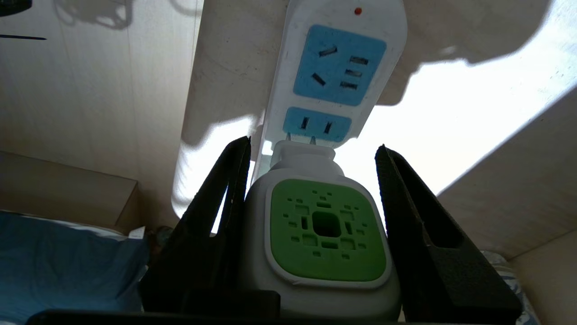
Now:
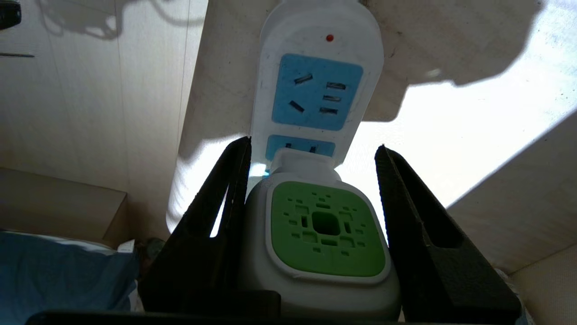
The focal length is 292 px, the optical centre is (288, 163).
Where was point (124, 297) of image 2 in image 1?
[135, 281]
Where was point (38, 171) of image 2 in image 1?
[51, 159]
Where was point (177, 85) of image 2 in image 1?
[186, 74]
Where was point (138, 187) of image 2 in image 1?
[148, 175]
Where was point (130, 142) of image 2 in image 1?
[140, 131]
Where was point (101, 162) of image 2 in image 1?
[112, 151]
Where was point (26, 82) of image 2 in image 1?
[39, 71]
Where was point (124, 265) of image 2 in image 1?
[135, 250]
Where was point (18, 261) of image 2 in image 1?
[35, 245]
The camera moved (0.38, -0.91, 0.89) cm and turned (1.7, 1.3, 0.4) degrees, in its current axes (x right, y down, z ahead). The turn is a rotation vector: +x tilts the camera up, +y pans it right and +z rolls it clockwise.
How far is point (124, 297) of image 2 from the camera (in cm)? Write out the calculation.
Match in image 1: (135, 281)
Lens distortion: small
With the camera's turn undone = (135, 281) rotated by (-1.7, -1.3, -0.4) degrees = (125, 294)
Disparity in y = 294 − 297 = -3 px, too small to triangulate
Estimated depth ≈ 107.3 cm
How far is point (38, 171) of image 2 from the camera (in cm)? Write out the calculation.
Match in image 1: (51, 159)
Lens distortion: small
With the camera's turn undone = (51, 159) rotated by (-1.7, -1.3, -0.4) degrees = (40, 169)
Disparity in x = 40 − 38 = 2 px, too small to triangulate
Estimated depth ≈ 132.4 cm
